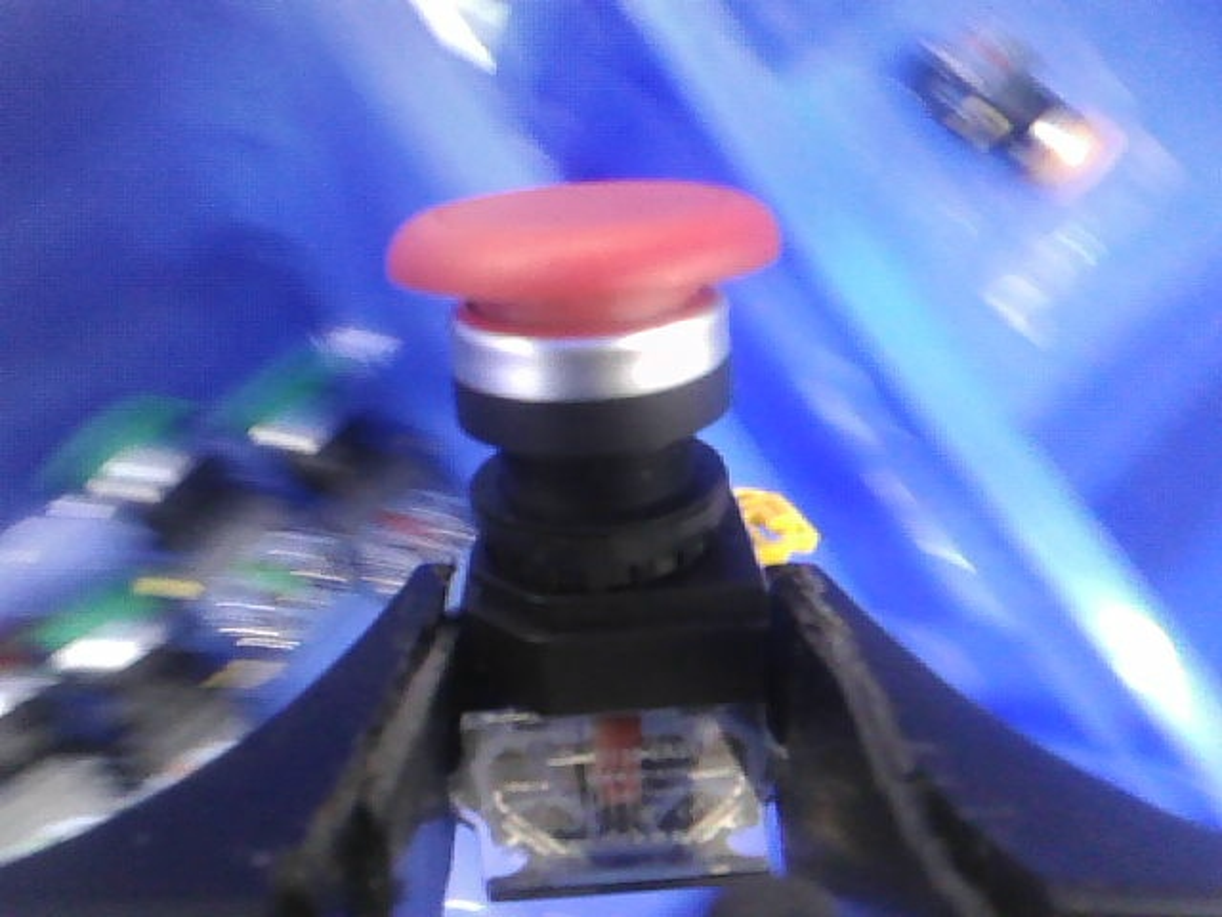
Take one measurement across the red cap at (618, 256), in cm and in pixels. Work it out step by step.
Physical size ≈ 3.9 cm
Edge pixels: (390, 274), (777, 244)
Size in the image = sqrt((777 - 390)^2 + (274 - 244)^2) = 388 px
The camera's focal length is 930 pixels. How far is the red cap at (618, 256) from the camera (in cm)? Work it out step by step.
Depth = focal length * physical size / size in the image = 930 * 3.9 / 388 = 9.3 cm
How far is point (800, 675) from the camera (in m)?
0.10
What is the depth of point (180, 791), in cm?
7.1
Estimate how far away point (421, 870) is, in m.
0.10
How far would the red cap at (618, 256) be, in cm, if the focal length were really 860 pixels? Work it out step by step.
Depth = focal length * physical size / size in the image = 860 * 3.9 / 388 = 8.6 cm
